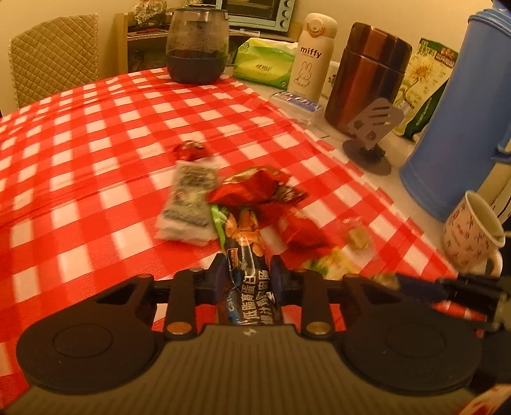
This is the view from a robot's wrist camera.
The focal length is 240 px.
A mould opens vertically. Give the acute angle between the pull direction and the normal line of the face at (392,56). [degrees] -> ~84°
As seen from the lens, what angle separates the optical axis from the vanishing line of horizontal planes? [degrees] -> ~47°
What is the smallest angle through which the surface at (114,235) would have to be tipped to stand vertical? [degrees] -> ~90°
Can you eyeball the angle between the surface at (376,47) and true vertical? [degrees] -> ~7°
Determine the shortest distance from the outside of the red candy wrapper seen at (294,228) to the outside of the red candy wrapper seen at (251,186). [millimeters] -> ~17 mm
